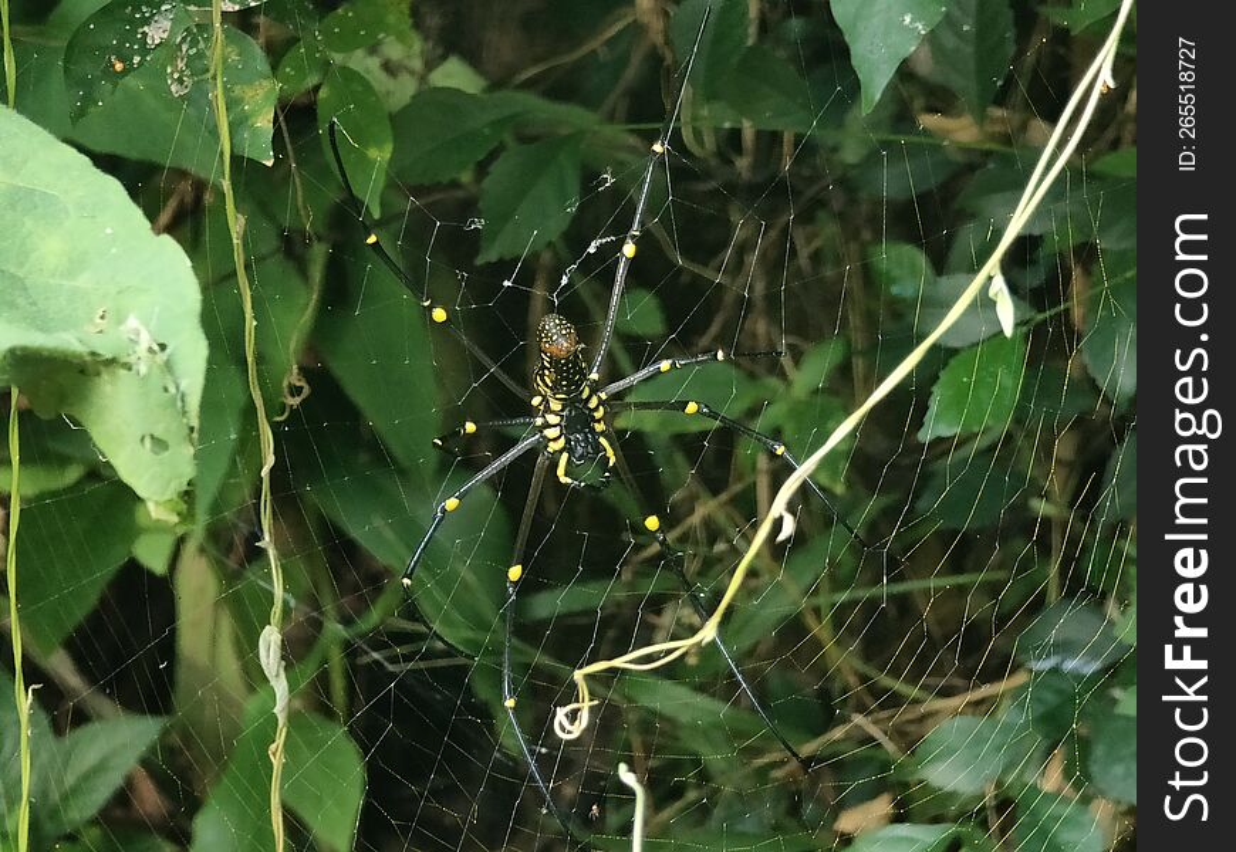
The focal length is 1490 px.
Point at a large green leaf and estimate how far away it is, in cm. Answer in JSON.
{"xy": [166, 88], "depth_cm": 29.5}
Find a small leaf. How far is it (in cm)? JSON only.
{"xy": [357, 132], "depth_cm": 32.5}
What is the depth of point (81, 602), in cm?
34.2
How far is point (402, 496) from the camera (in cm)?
36.0
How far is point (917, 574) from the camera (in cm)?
39.8
